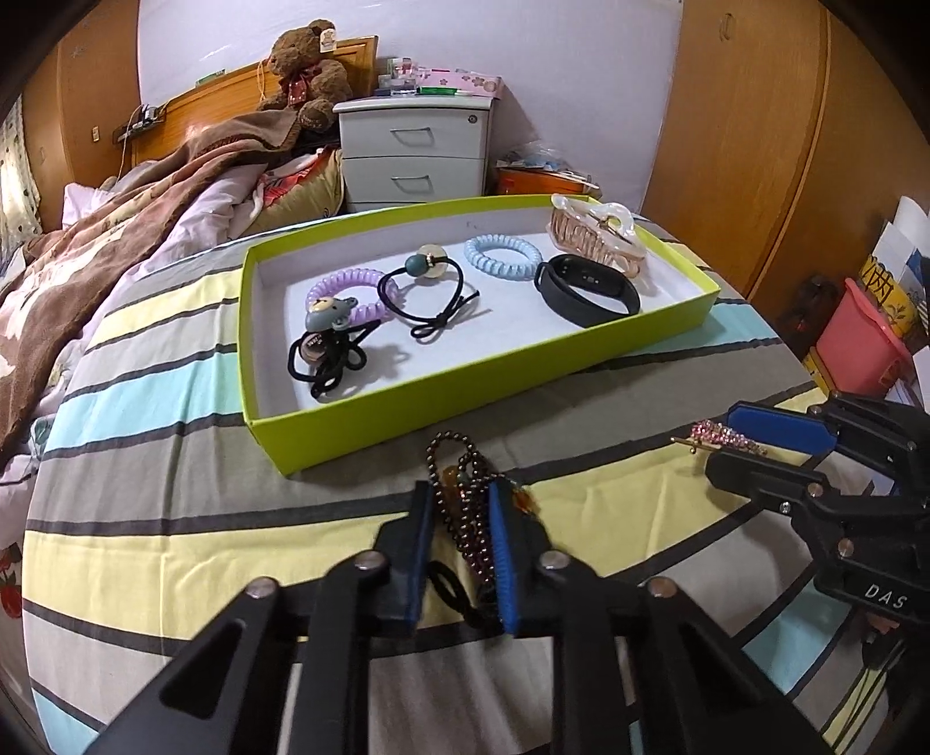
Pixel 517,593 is 4 centimetres above the tabletop.
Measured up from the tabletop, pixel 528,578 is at 4 centimetres.
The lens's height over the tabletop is 12 centimetres.
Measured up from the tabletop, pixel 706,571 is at 0 centimetres.
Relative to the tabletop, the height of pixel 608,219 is 3 centimetres.
